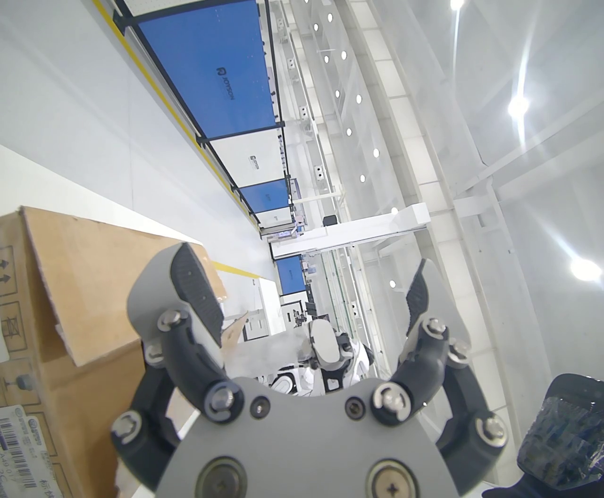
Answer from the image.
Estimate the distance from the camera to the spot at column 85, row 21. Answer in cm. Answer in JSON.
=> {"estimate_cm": 115}
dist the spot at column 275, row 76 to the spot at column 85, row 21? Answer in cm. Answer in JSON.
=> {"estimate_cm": 151}
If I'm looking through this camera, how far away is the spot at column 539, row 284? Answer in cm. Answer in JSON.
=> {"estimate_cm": 375}
